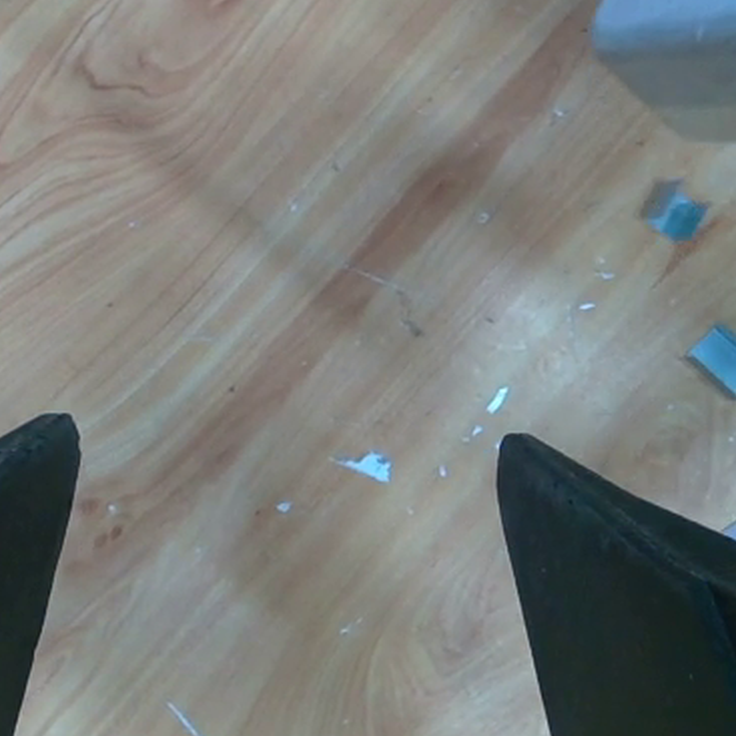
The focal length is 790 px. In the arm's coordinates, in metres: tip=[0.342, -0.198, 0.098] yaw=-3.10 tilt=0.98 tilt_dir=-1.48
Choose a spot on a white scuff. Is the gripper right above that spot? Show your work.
White scuff: pixel (376, 466)
Where the gripper would land: (307, 436)
Offset right in the image ≈ 0.020 m
Offset up in the image ≈ -0.008 m
Image right, in the arm's axes = (cos(yaw), sin(yaw)) = (cos(-3.10), sin(-3.10)) = (-0.999, -0.042)
Image up, in the arm's axes = (-sin(yaw), cos(yaw)) = (0.042, -0.999)
Move = offset right · image right + offset up · image up = 0.020 · (-0.999, -0.042) + (-0.008) · (0.042, -0.999) = (-0.020, 0.007) m
Goal = tip + move = (0.342, -0.198) + (-0.020, 0.007) = (0.322, -0.191) m
Length of the move = √((-0.020)² + 0.007²) = 0.021 m
Lined up (within 0.02 m)? 0.021 ≥ 0.02, so no
